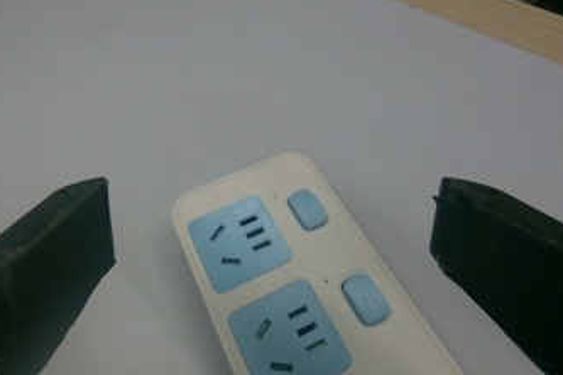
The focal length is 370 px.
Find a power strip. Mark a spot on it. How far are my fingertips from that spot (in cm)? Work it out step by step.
Where the fingertips would meet: pixel (268, 193), depth ≈ 11.2 cm
Power strip: pixel (315, 315), depth ≈ 13.4 cm
Ahead = object depth − fingertip depth = 13.4 − 11.2 = 2.2 cm
Right of the fingertips ≈ 1.9 cm
Down from the fingertips ≈ 4.6 cm
Straight-line distance = √(ahead² + right² + down²) = √(2.2² + 1.9² + 4.6²) = 5.4 cm
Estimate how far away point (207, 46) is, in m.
0.267
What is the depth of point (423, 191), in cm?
19.4
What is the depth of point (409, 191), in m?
0.194
